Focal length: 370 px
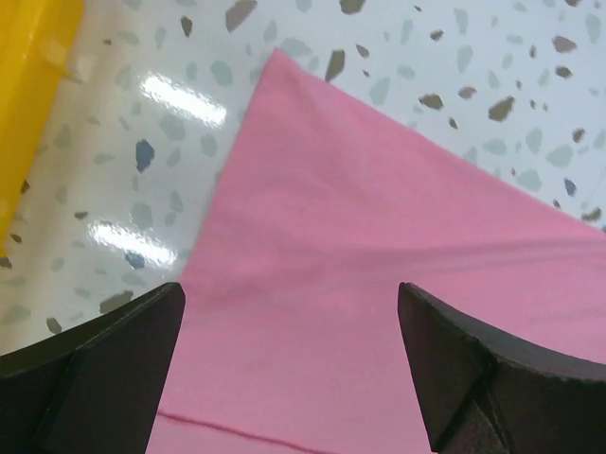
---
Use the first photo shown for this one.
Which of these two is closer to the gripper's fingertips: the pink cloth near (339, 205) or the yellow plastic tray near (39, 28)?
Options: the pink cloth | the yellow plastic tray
the pink cloth
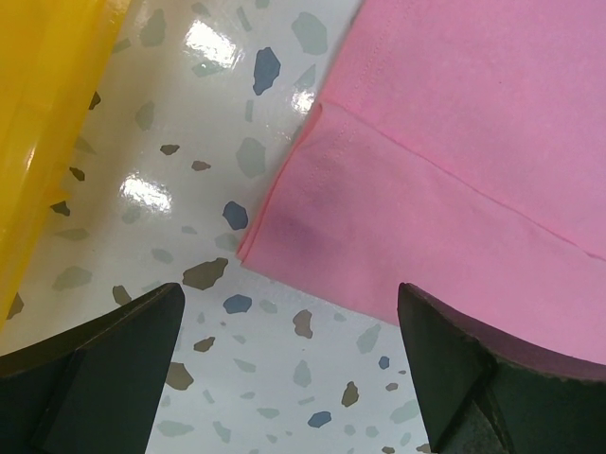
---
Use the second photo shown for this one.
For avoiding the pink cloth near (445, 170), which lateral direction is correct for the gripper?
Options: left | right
left
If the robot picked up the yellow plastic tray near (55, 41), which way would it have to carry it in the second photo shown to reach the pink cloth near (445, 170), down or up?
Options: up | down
down
